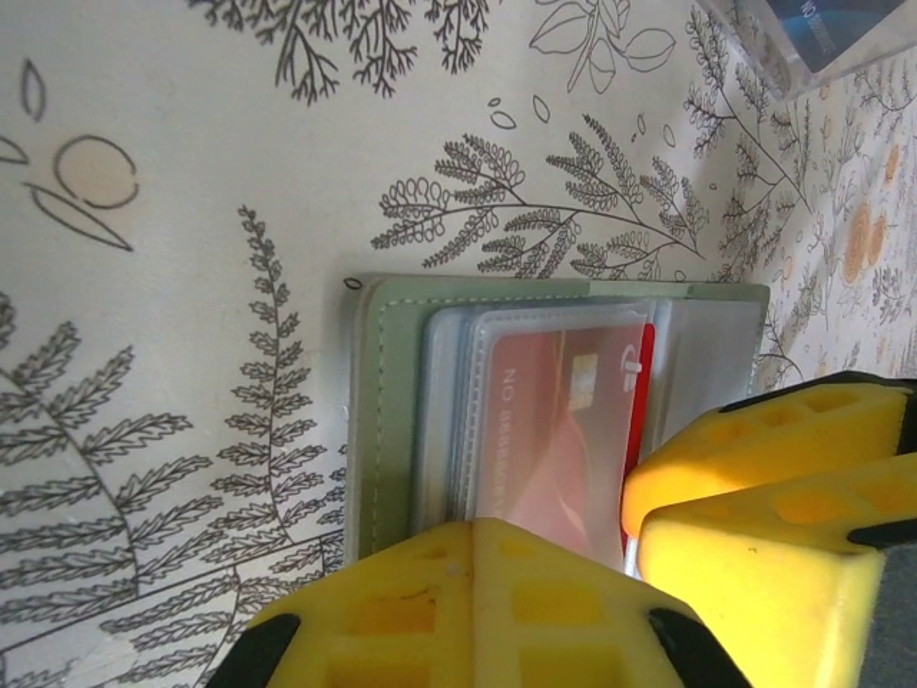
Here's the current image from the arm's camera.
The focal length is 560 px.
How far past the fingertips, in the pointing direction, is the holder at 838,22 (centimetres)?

~10.0 centimetres

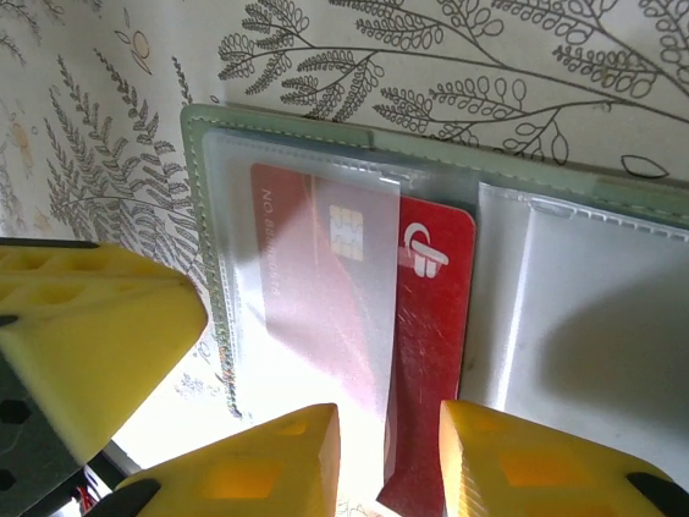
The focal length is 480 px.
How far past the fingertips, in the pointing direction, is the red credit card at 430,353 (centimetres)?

~0.8 centimetres

